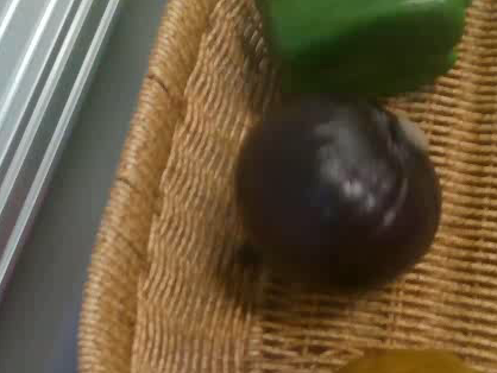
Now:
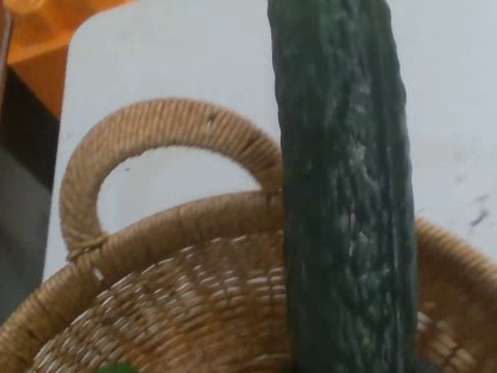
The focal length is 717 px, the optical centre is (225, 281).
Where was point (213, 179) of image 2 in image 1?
out of view
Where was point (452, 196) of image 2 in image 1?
out of view
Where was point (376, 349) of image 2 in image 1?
out of view
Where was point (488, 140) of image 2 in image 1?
out of view
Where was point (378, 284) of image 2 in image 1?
out of view
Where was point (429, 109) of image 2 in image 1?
out of view
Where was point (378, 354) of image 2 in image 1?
out of view
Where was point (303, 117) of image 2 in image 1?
out of view
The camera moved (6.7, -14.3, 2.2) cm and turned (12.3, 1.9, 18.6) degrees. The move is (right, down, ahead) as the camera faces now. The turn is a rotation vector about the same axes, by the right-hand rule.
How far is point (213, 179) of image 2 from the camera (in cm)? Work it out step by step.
In image 1: out of view, so can't triangulate
Estimated depth ≈ 43.9 cm
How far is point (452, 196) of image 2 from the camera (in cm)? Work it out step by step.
In image 1: out of view, so can't triangulate
Estimated depth ≈ 36.5 cm
